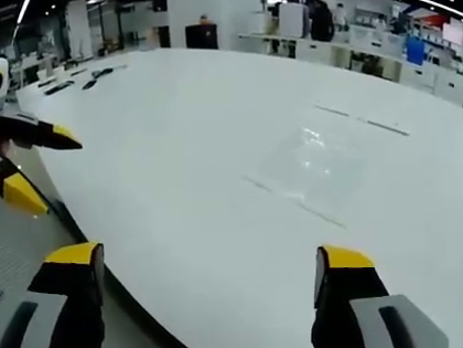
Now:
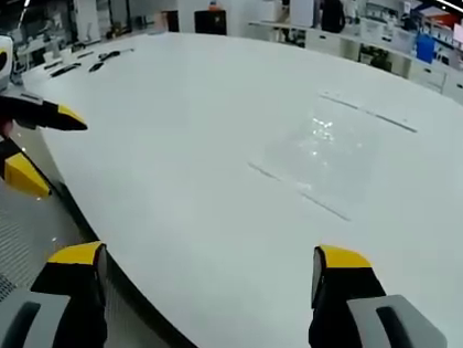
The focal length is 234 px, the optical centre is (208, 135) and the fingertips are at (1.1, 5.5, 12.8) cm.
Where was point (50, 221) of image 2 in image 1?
[48, 238]
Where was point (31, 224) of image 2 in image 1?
[30, 241]
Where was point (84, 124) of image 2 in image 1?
[79, 143]
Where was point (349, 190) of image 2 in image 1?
[343, 197]
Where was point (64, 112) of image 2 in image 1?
[59, 131]
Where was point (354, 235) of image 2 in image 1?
[351, 239]
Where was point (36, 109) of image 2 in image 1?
[32, 129]
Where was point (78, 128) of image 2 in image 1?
[73, 147]
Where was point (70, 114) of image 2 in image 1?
[64, 133]
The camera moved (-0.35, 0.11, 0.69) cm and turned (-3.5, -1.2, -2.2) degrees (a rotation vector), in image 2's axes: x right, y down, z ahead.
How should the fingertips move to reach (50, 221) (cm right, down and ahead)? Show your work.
Match in image 1: (48, 238)
Lens distortion: too large to triangulate
Depth by eye ≈ 23.1 cm
Right of the camera ≈ -20.0 cm
Down from the camera ≈ 10.9 cm
Offset = (right, down, depth) − fingertips = (-20.0, 10.9, 23.1) − (1.1, 5.5, 12.8) = (-21.1, 5.4, 10.3) cm
Would closing now pinch that exact spot? no
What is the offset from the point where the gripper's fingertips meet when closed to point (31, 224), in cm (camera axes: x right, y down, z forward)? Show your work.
Match in image 1: (30, 241)
Lens distortion: too large to triangulate
Depth by eye ≈ 20.9 cm
Right of the camera ≈ -21.6 cm
Down from the camera ≈ 10.9 cm
Offset = (right, down, depth) − fingertips = (-21.6, 10.9, 20.9) − (1.1, 5.5, 12.8) = (-22.7, 5.4, 8.1) cm
Would closing now pinch that exact spot? no
